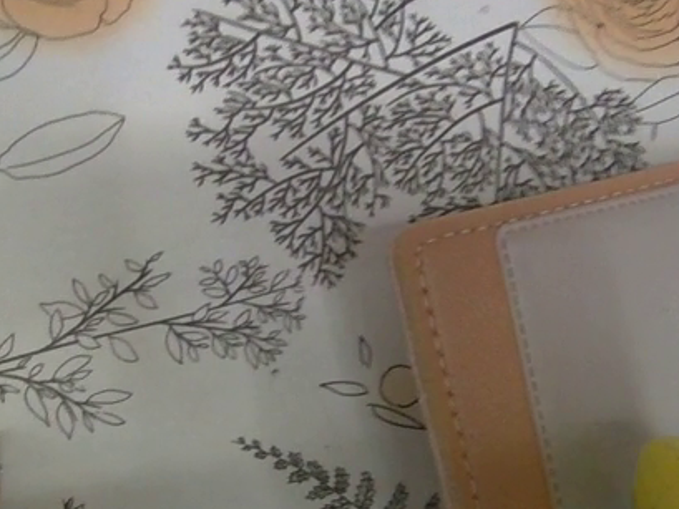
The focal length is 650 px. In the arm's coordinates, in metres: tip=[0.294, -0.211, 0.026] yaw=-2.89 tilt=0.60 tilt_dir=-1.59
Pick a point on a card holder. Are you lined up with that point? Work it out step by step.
Card holder: pixel (467, 392)
Spot straight below the gripper: (297, 461)
Offset right in the image ≈ 0.027 m
Offset up in the image ≈ 0.011 m
Image right, in the arm's axes = (cos(yaw), sin(yaw)) = (cos(-2.89), sin(-2.89)) = (-0.969, -0.249)
Image up, in the arm's axes = (-sin(yaw), cos(yaw)) = (0.249, -0.969)
Move = offset right × image right + offset up × image up = 0.027 × (-0.969, -0.249) + 0.011 × (0.249, -0.969) = (-0.023, -0.017) m
New position = tip + move = (0.294, -0.211) + (-0.023, -0.017) = (0.271, -0.228) m
Length of the move = √((-0.023)² + (-0.017)²) = 0.029 m
Lined up (within 0.02 m)? 0.029 ≥ 0.02, so no
